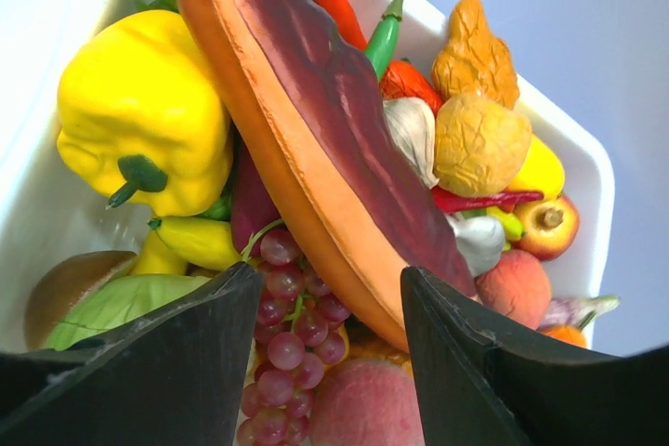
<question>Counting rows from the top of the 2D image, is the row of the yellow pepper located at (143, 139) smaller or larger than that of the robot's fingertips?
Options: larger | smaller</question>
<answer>smaller</answer>
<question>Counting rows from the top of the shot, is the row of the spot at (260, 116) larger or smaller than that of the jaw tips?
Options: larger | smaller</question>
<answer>smaller</answer>
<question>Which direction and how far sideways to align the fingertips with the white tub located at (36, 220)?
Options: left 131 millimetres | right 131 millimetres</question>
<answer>left 131 millimetres</answer>
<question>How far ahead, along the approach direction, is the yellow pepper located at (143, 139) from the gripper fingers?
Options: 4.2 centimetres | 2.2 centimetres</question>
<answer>4.2 centimetres</answer>
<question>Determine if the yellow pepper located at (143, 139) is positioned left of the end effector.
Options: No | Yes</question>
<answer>Yes</answer>
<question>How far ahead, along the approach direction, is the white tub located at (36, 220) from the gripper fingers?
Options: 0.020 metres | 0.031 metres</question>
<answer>0.031 metres</answer>
